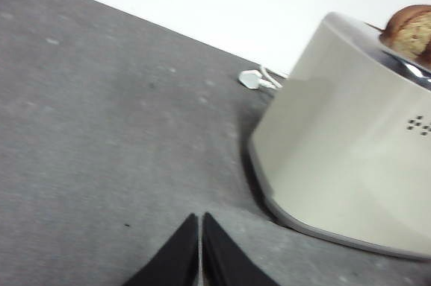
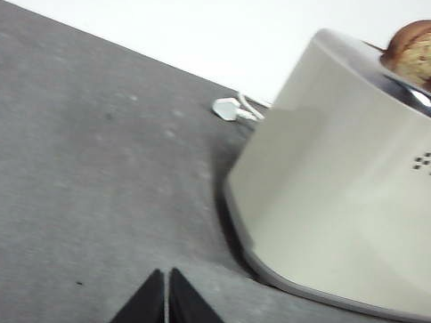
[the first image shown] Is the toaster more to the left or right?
right
